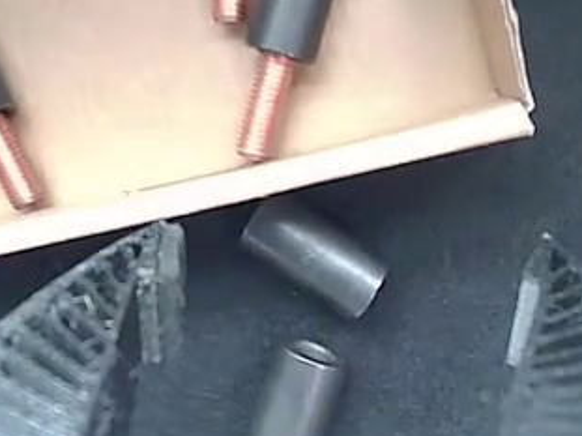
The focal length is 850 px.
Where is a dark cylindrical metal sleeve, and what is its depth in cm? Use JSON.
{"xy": [300, 395], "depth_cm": 20.3}
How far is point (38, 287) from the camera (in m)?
0.233
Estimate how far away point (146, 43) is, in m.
0.222
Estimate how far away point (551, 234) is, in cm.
20.3
